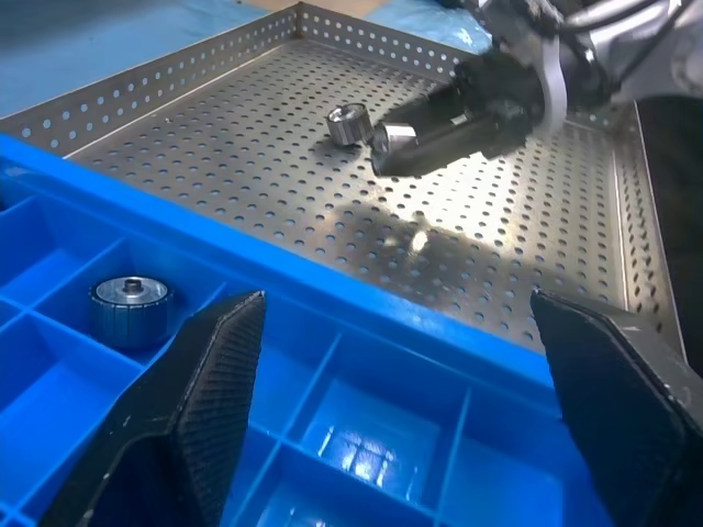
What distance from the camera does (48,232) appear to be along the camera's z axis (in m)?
0.229

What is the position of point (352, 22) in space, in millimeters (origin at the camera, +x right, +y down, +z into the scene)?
(6, -301, 527)

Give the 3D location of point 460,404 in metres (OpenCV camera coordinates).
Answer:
(0.047, 0.057, 0.180)

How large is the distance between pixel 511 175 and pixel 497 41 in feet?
0.502

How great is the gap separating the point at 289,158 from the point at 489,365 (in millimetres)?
252

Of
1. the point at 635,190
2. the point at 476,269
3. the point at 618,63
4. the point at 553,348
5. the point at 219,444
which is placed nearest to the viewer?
the point at 219,444

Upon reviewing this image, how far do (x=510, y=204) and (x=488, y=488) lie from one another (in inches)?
9.29

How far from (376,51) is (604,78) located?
1.171ft

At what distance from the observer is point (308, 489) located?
0.165 metres

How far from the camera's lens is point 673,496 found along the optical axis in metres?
0.060

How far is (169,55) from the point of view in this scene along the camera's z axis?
384mm

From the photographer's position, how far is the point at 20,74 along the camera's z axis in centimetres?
39.4

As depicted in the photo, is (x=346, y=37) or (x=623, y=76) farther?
(x=346, y=37)

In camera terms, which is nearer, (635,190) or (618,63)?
(618,63)

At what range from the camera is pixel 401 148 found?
0.884 ft

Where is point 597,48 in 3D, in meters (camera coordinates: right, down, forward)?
(0.133, -0.117, 0.227)

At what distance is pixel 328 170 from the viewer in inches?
13.83

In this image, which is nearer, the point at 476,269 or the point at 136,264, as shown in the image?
the point at 136,264

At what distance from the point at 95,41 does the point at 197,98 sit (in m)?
0.167

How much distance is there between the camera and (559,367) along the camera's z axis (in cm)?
9.0

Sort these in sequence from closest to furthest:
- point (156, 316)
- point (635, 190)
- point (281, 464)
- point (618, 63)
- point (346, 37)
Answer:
1. point (281, 464)
2. point (156, 316)
3. point (618, 63)
4. point (635, 190)
5. point (346, 37)

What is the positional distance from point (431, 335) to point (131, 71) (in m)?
0.334

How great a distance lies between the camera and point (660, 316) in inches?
9.94
